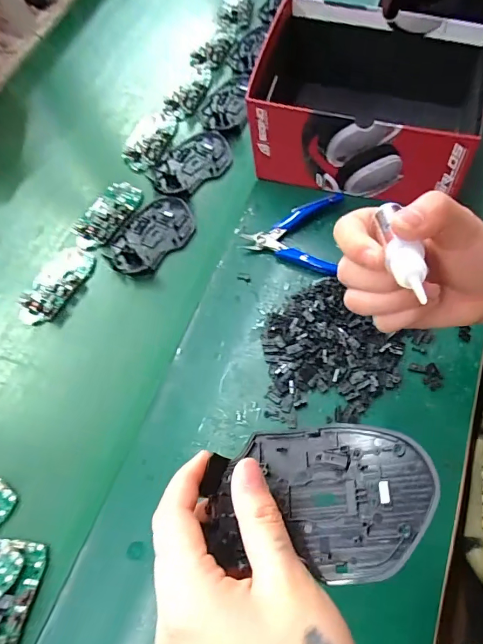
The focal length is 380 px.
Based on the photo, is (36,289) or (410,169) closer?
(410,169)

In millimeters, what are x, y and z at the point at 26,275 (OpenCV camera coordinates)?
(-221, -35, 496)

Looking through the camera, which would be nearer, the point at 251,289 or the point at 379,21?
the point at 251,289

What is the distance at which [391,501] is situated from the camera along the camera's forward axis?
0.15 meters

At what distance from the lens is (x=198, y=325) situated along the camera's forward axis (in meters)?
0.41

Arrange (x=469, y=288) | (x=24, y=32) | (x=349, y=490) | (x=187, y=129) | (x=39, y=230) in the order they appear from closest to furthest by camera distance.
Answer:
(x=349, y=490) → (x=469, y=288) → (x=39, y=230) → (x=187, y=129) → (x=24, y=32)

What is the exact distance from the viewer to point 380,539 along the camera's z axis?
14.9 centimetres

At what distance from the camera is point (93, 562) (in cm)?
31.1

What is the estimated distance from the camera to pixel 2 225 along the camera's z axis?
1.797 feet

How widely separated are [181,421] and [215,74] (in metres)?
0.52

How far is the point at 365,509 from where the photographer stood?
0.16 m

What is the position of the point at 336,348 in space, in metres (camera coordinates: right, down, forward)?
(0.099, 0.032, 0.375)

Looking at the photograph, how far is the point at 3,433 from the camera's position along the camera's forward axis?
0.40 metres

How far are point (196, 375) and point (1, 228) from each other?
315mm

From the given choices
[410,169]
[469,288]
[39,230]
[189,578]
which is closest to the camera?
[189,578]

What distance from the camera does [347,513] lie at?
16.3cm

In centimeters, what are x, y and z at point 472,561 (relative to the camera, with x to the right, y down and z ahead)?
(22.6, 23.5, 29.8)

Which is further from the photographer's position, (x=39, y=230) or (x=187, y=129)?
(x=187, y=129)

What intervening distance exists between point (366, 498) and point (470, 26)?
0.56 metres

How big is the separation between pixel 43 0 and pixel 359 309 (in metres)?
0.81

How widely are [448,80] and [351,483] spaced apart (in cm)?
58.4

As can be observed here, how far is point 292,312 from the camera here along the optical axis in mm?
404

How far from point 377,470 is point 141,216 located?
43.6cm
